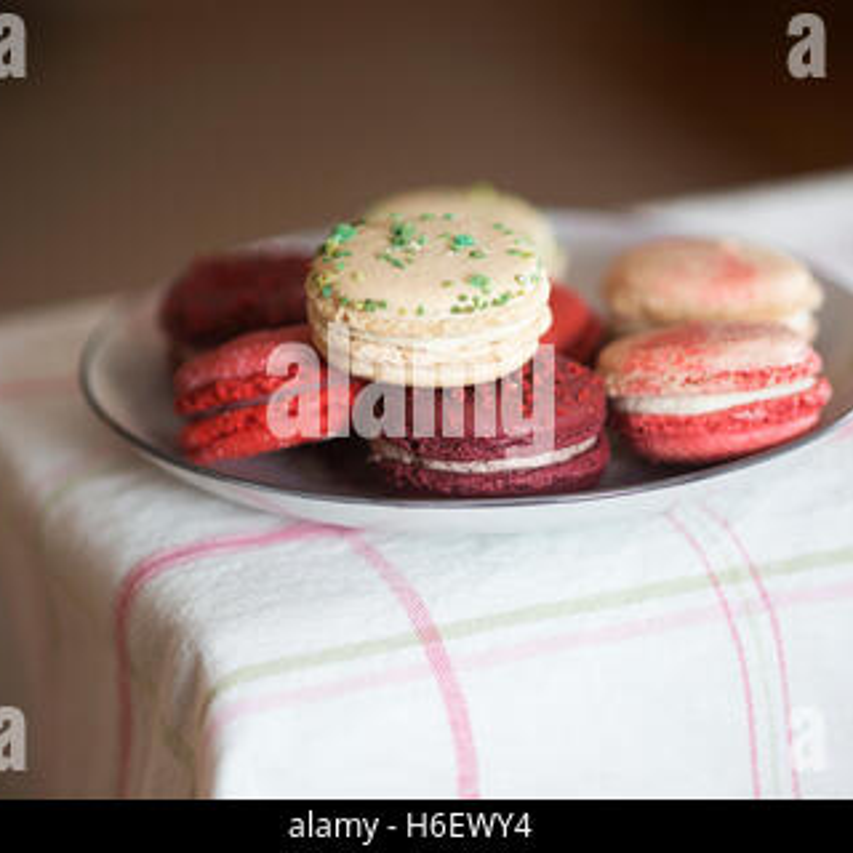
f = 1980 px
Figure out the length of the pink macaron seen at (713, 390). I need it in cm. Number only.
4.6
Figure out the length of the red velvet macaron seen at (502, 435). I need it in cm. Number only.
4.7
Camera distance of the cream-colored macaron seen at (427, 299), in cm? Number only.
39.6
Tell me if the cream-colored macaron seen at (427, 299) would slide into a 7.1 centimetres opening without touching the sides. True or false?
True.
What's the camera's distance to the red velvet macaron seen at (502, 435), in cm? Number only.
39.3
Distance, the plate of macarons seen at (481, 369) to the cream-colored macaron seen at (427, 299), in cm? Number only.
1.7
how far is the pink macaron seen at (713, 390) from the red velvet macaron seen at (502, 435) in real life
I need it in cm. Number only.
4.8
